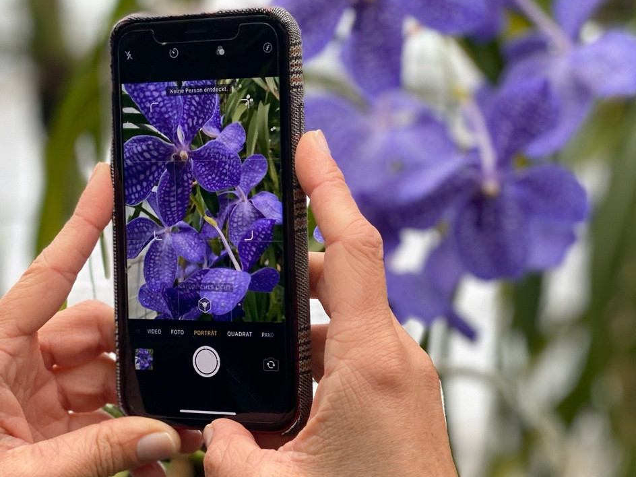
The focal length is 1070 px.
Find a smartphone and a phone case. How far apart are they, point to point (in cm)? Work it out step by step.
Smartphone: pixel (209, 221), depth ≈ 36.7 cm
Phone case: pixel (297, 207), depth ≈ 36.3 cm
Gap in the image plane ≈ 3.0 cm
Depth gap = 36.7 - 36.3 = 0.4 cm
Total distance = √(gap in the image plane² + depth gap²) = √(3.0² + 0.4²) = 3.0 cm
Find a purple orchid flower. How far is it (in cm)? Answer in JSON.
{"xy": [579, 58], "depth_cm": 45.8}
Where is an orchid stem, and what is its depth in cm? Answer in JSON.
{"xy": [521, 1], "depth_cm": 46.7}
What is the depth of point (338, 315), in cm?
34.1
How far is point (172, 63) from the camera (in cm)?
37.6
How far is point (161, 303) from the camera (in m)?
0.377
